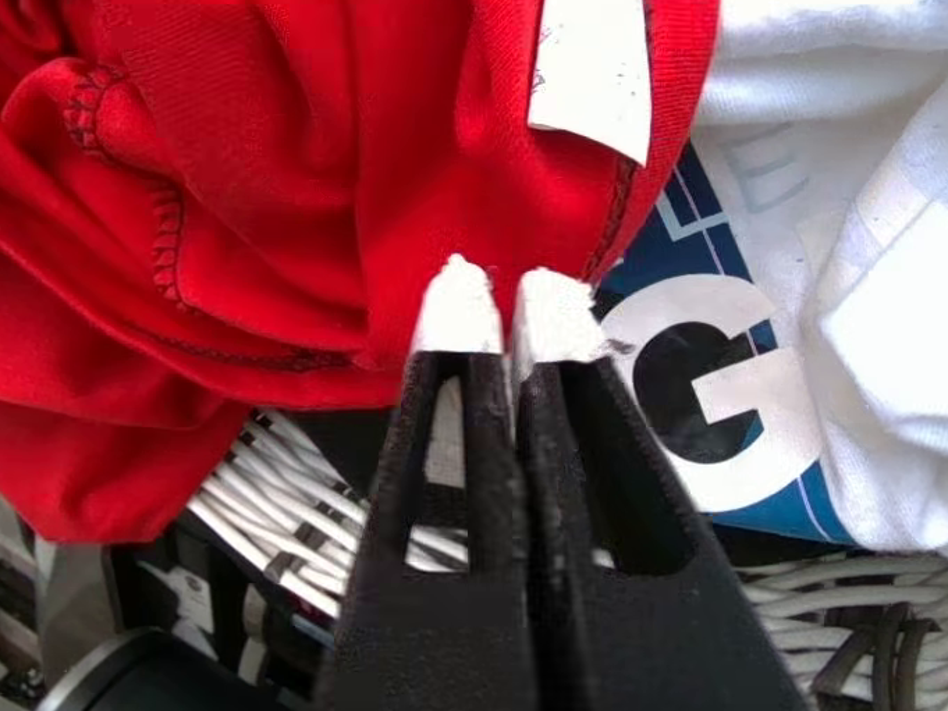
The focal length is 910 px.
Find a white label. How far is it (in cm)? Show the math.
Position in the image: (593, 78)
Opposite edges: (539, 32), (645, 47)
Apparent size = sqrt((645 - 539)**2 + (47 - 32)**2) = 107 px
Real size ~ 1.4 cm
Distance = focal length * real size / apparent size = 910 * 1.4 / 107 = 11.9 cm
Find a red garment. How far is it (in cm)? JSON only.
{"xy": [61, 88], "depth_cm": 16.4}
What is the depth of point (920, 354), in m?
0.123
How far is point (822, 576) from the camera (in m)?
0.203
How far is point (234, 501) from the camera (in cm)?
29.1
